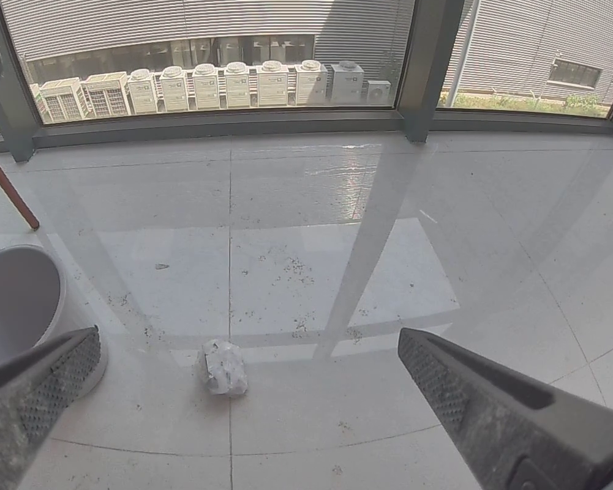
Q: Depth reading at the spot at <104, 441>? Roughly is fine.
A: 45 cm
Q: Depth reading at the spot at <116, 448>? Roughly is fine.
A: 45 cm
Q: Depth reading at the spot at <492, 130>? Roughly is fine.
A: 114 cm
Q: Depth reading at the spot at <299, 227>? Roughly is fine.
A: 78 cm
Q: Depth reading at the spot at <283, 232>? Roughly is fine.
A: 77 cm
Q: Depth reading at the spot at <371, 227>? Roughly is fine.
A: 80 cm
